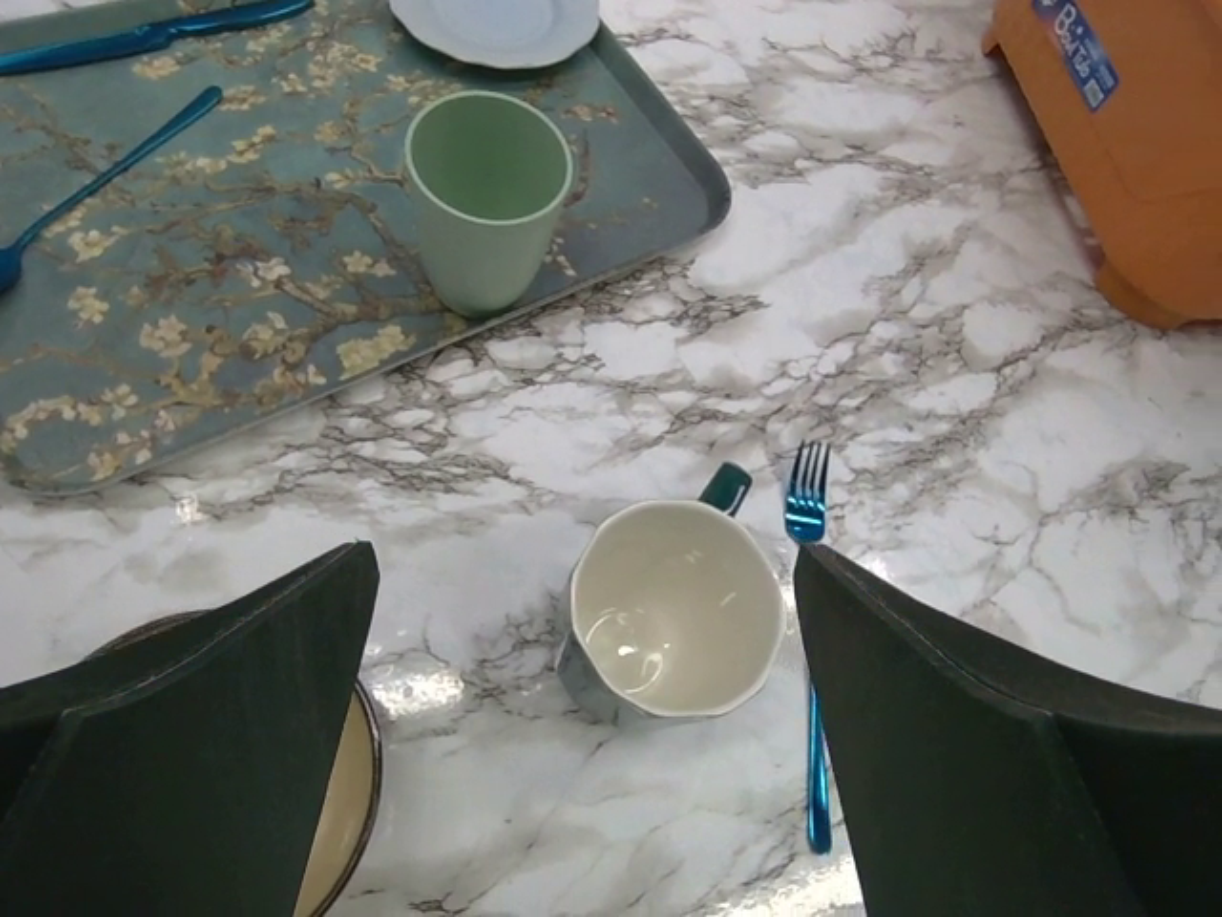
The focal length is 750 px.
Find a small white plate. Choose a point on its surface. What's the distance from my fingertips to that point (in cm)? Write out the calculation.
Where the fingertips would meet: at (584, 562), depth ≈ 14.9 cm
Small white plate: at (489, 33), depth ≈ 52.1 cm
Ahead = object depth - fingertip depth = 52.1 - 14.9 = 37.2 cm
Right of the fingertips ≈ -8.3 cm
Down from the fingertips ≈ -32.4 cm
Straight-line distance = √(ahead² + right² + down²) = √(37.2² + (-8.3)² + (-32.4)²) = 50.0 cm
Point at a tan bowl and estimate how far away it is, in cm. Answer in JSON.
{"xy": [354, 788], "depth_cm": 29.1}
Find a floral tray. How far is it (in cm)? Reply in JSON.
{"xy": [239, 277], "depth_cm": 41.7}
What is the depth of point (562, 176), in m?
0.363
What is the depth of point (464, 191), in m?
0.397
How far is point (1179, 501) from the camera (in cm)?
48.9
